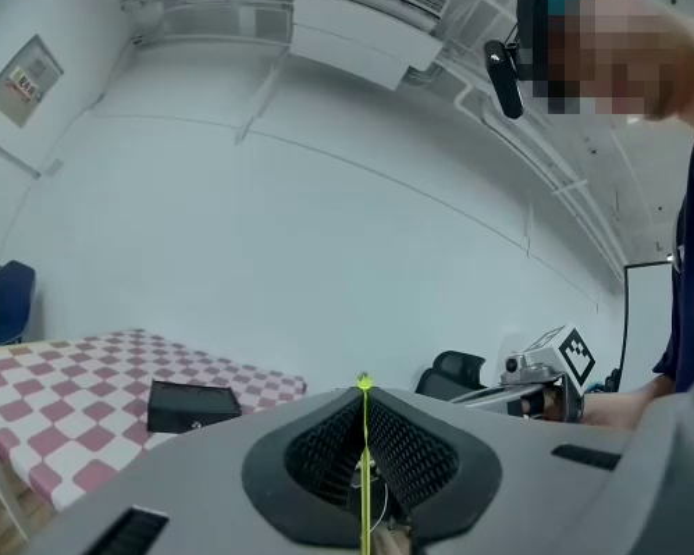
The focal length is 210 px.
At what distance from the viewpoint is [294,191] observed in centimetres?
120.8

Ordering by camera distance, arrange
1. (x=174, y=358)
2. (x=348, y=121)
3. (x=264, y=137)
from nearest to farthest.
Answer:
(x=174, y=358), (x=264, y=137), (x=348, y=121)

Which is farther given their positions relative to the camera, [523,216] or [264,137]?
[523,216]

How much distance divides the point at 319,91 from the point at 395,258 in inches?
57.58

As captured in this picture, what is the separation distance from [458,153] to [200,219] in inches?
80.05

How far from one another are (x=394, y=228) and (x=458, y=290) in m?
0.638

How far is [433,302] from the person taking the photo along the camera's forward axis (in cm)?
131.8

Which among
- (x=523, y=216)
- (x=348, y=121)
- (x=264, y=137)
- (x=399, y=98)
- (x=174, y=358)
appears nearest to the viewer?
(x=174, y=358)

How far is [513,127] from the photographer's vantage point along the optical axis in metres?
1.133

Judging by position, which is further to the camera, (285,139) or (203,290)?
(285,139)

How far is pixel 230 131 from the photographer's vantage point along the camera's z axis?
116.4cm

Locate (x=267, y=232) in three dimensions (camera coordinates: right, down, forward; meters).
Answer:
(-0.449, -0.252, 1.148)

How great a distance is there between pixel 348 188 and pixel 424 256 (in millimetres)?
673

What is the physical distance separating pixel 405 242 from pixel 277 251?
0.791 meters

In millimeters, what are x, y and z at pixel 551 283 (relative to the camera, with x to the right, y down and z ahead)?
(2204, 50, 1685)

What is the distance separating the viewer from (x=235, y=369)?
932mm

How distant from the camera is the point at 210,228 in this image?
3.555 feet

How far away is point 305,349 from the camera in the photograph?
44.03 inches

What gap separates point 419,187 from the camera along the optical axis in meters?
1.406

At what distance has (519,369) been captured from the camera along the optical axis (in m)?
0.198

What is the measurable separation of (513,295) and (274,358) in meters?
1.919

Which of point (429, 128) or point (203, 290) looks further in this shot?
point (429, 128)

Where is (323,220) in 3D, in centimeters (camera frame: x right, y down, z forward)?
(-14.2, -33.9, 122.3)
